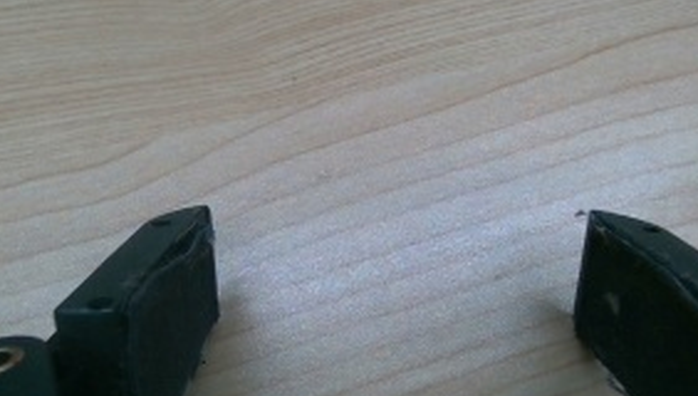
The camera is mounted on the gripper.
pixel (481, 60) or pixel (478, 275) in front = pixel (478, 275)
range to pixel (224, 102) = 13.4cm
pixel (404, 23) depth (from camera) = 14.9cm
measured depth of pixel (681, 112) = 13.7cm
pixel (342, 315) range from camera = 11.1cm
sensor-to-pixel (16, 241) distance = 11.6cm
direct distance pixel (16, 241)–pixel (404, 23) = 11.0cm
